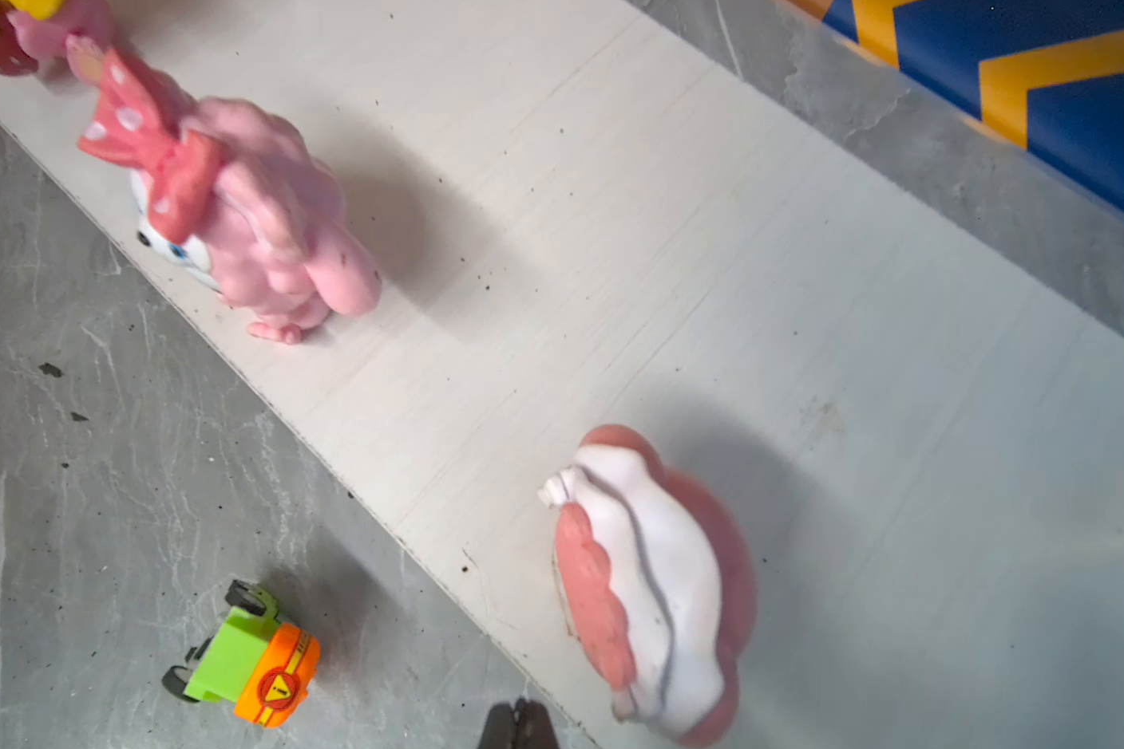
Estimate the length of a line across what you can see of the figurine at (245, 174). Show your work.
Physical size: about 3.9 cm
Edges: (174, 260), (288, 123)
Apparent size = sqrt((288 - 174)^2 + (260 - 123)^2) = 178 px
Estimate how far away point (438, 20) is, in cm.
20.7
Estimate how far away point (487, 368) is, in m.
0.163
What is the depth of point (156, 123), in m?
0.110
